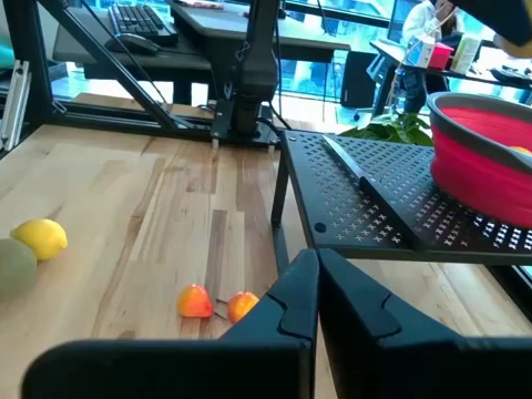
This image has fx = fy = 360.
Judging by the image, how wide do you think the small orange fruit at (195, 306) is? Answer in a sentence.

The small orange fruit at (195, 306) has a width of 1.2 inches.

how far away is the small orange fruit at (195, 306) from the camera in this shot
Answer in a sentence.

The range from the camera to the small orange fruit at (195, 306) is 13.7 inches.

